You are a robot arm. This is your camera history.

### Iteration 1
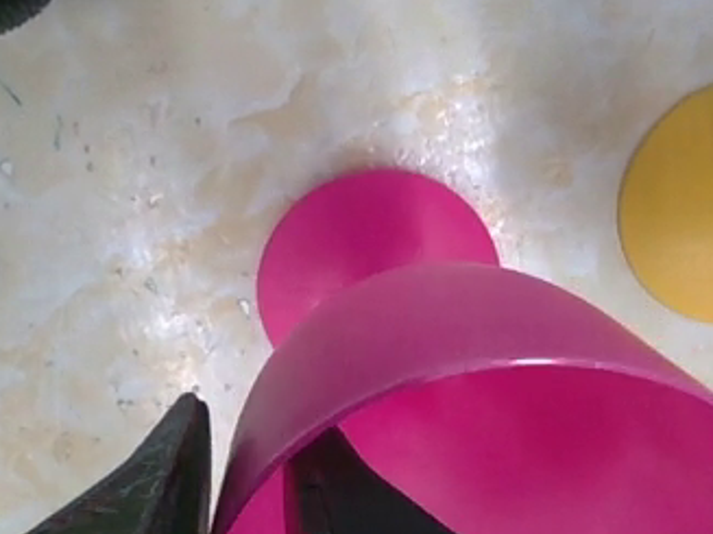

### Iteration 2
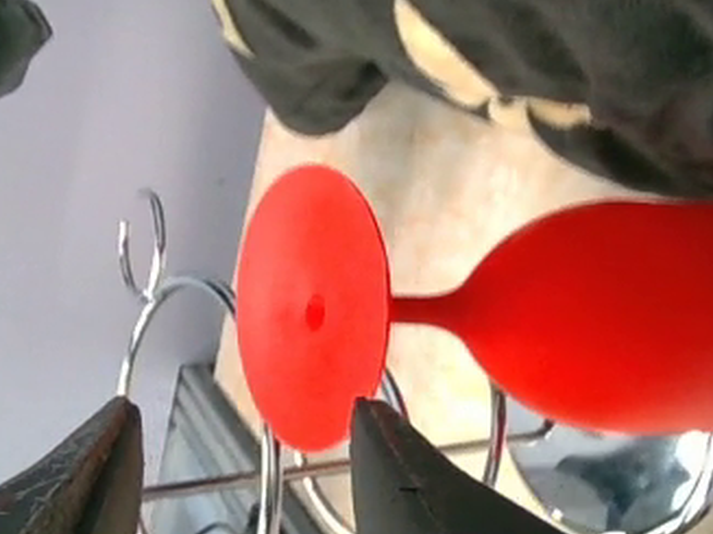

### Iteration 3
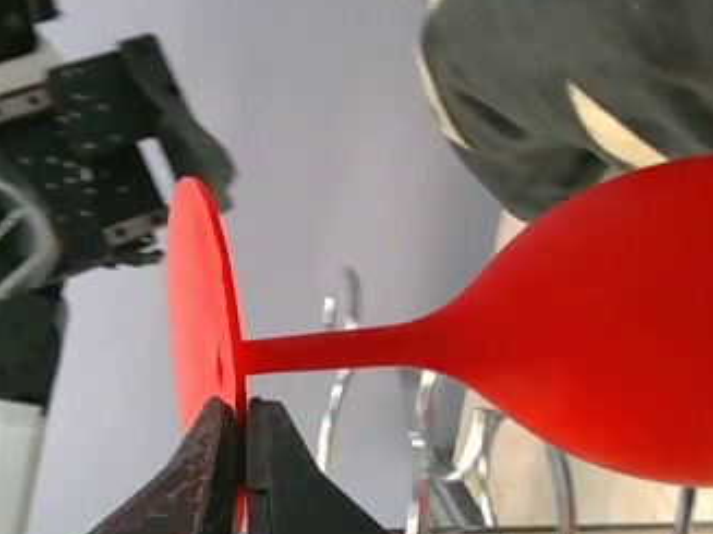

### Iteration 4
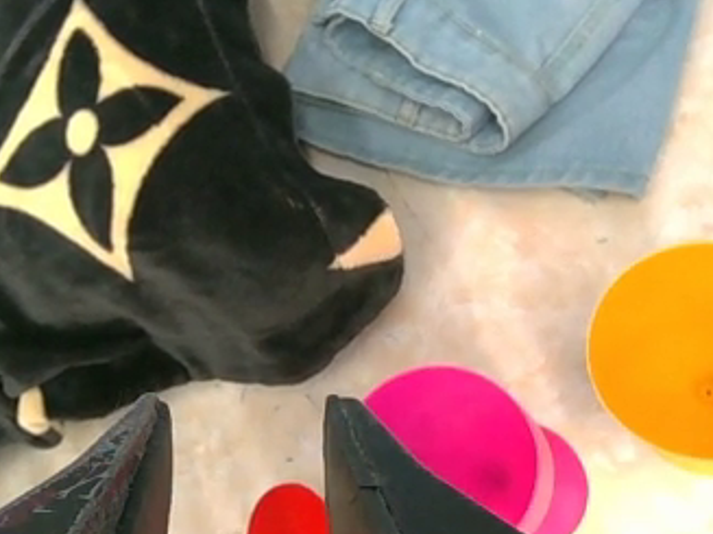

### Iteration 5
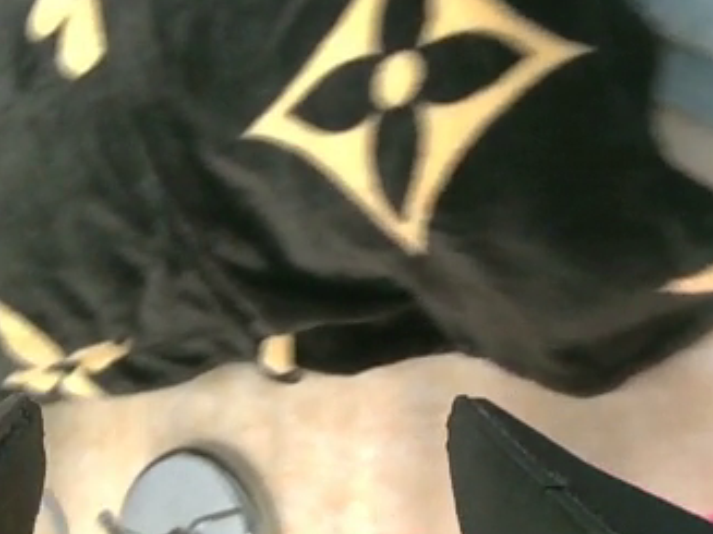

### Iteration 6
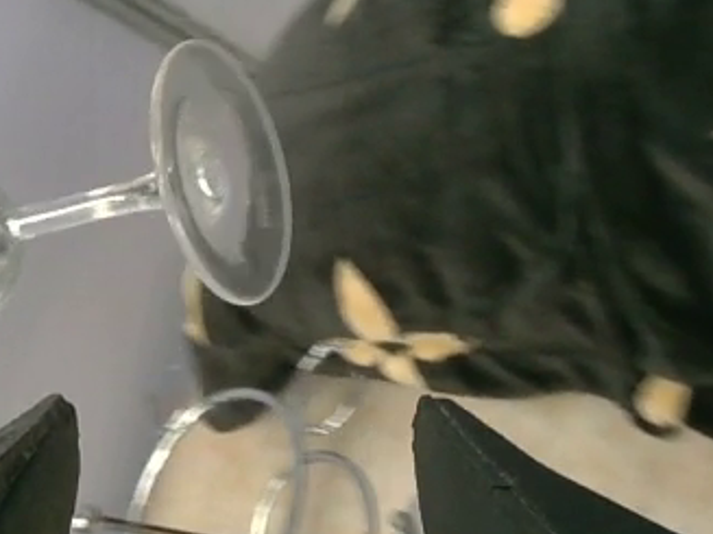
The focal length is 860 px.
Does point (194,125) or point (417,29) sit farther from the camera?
Point (417,29).
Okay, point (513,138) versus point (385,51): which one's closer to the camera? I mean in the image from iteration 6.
Point (513,138).
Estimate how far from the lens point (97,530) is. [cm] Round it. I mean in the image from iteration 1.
8 centimetres.
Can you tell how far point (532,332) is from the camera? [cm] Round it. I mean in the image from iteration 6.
48 centimetres.
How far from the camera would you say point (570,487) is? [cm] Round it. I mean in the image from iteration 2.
44 centimetres.
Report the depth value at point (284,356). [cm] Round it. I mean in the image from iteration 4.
50 centimetres.
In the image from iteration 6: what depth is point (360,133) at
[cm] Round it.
51 centimetres.
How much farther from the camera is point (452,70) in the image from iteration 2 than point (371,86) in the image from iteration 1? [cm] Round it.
8 centimetres.
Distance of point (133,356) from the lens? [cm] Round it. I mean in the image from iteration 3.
83 centimetres.
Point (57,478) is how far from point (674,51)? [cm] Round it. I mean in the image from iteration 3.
76 centimetres.
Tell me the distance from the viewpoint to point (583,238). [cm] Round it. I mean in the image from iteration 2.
26 centimetres.
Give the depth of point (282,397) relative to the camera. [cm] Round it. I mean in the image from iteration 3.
88 centimetres.
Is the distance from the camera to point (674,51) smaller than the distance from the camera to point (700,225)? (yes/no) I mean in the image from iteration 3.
No.
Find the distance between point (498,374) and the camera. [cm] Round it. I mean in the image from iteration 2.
27 centimetres.
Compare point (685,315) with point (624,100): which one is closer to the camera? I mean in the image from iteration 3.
Point (685,315).
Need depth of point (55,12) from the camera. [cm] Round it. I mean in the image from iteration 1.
24 centimetres.
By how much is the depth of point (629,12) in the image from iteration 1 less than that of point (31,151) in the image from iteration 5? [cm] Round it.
23 centimetres.
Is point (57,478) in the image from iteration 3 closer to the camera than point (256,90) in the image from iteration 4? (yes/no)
No.
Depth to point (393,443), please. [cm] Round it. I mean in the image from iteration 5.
56 centimetres.
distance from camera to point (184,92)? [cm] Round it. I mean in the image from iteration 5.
43 centimetres.
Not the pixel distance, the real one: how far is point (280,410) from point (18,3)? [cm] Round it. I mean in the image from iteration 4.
30 centimetres.
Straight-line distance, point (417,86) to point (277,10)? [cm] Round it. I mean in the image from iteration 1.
5 centimetres.
